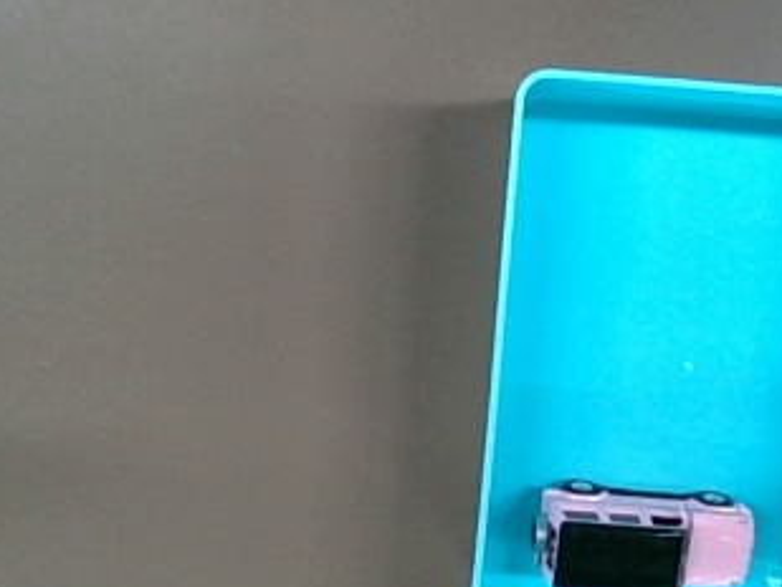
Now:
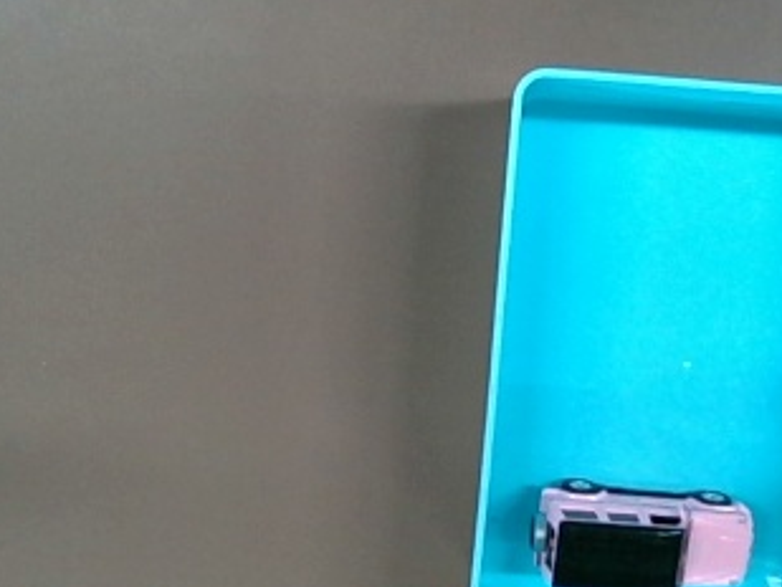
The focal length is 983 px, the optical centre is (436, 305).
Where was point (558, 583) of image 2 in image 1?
[559, 584]
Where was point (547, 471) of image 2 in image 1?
[549, 472]
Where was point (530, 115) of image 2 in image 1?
[532, 115]
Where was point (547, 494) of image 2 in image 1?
[549, 495]
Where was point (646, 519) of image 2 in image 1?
[647, 520]
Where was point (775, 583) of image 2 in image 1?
[776, 584]
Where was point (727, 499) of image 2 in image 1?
[728, 500]
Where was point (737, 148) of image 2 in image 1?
[739, 149]
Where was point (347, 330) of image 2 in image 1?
[349, 330]
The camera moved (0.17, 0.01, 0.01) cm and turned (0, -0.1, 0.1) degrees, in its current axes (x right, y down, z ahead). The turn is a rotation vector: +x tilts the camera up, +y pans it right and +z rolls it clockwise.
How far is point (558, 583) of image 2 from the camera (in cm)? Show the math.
Match in image 1: (559, 584)
Lens distortion: small
With the camera's turn undone = (559, 584) rotated by (0, 0.1, -0.1) degrees = (561, 584)
Shift in x = 561 - 558 = 3 px, too small to triangulate
Depth by eye ≈ 53.5 cm
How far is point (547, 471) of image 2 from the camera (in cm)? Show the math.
Match in image 1: (549, 472)
Lens distortion: small
With the camera's turn undone = (549, 472) rotated by (0, 0.1, -0.1) degrees = (551, 472)
Shift in x = 551 - 547 = 4 px, too small to triangulate
Depth by eye ≈ 58.7 cm
